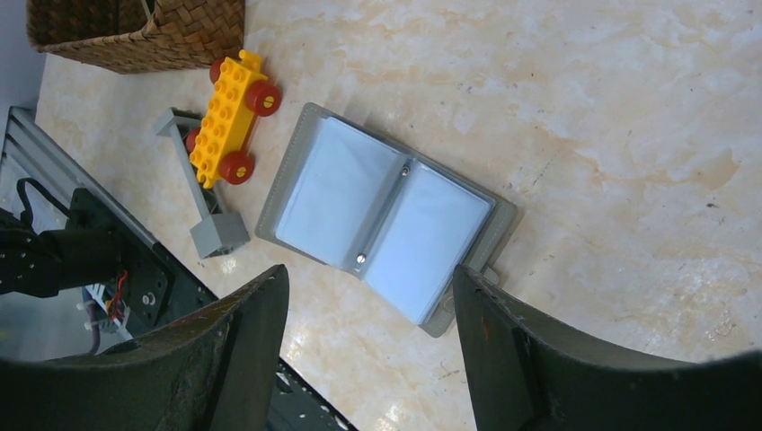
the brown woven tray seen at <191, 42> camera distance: 31 cm
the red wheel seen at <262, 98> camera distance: 31 cm
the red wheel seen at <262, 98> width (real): 3 cm
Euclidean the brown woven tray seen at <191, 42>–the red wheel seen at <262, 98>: 8 cm
